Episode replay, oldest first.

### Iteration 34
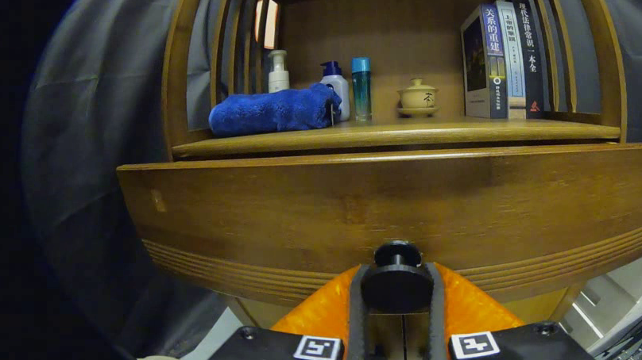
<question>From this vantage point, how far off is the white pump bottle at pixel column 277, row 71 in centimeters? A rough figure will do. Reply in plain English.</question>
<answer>Looks like 47 centimetres.</answer>

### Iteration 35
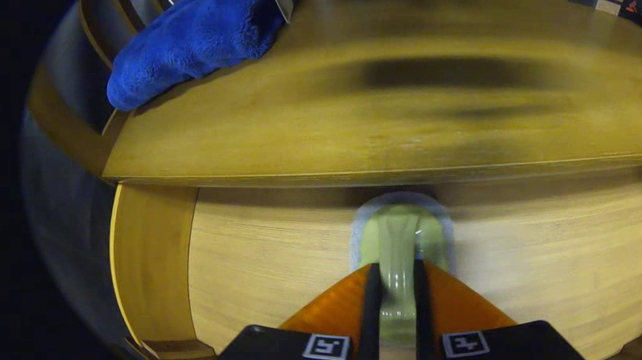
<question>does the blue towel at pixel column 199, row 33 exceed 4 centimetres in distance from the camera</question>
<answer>Yes</answer>

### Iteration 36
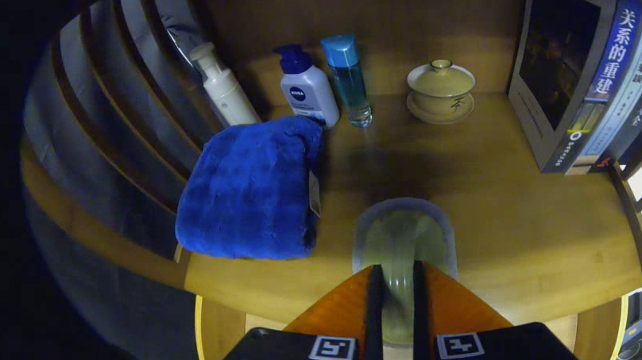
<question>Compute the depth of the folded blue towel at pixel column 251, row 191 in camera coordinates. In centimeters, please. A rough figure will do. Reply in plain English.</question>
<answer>Somewhere near 24 centimetres.</answer>
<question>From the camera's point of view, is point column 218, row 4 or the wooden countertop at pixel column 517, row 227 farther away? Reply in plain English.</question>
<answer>Point column 218, row 4 is further away.</answer>
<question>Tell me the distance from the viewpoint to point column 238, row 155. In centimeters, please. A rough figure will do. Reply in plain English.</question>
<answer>Roughly 28 centimetres.</answer>
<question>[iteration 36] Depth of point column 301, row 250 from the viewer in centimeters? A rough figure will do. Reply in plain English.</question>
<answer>Estimated at 21 centimetres.</answer>

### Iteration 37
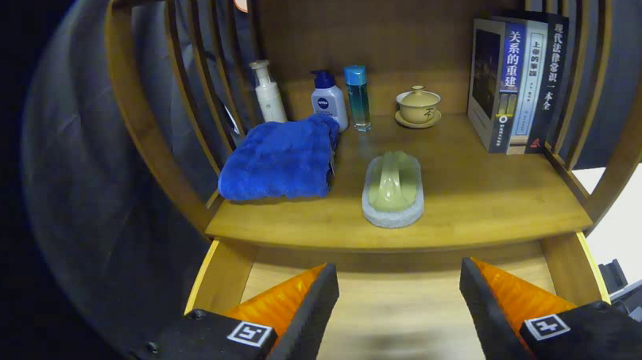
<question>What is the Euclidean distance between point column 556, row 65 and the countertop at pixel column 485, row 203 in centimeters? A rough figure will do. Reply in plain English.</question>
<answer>Approximately 24 centimetres.</answer>
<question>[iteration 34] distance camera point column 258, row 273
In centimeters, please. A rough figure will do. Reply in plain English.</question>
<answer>17 centimetres, roughly.</answer>

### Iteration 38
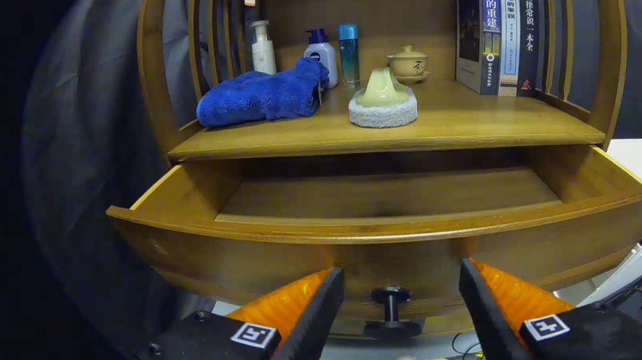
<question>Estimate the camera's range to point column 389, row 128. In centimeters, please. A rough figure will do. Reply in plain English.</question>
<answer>23 centimetres or so.</answer>
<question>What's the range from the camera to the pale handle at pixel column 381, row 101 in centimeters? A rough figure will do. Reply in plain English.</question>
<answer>Its depth is about 23 centimetres.</answer>
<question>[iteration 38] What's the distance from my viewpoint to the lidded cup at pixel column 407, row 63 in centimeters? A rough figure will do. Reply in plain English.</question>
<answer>Somewhere near 38 centimetres.</answer>
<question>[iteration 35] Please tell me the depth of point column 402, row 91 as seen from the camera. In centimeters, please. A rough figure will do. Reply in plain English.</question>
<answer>It's roughly 10 centimetres from the lens.</answer>
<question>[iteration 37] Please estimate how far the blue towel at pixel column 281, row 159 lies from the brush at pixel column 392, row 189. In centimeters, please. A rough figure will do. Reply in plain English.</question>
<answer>It's about 15 centimetres.</answer>
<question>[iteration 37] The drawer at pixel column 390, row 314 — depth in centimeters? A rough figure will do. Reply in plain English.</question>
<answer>The camera is 30 centimetres from the drawer at pixel column 390, row 314.</answer>
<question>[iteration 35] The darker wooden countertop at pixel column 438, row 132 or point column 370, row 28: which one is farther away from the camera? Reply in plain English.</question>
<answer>Farther: point column 370, row 28</answer>
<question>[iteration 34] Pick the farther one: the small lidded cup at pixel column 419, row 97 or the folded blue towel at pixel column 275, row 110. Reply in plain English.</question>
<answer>The small lidded cup is the farther one.</answer>
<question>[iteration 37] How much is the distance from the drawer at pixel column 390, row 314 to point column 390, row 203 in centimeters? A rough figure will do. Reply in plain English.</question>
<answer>They're about 18 centimetres apart.</answer>
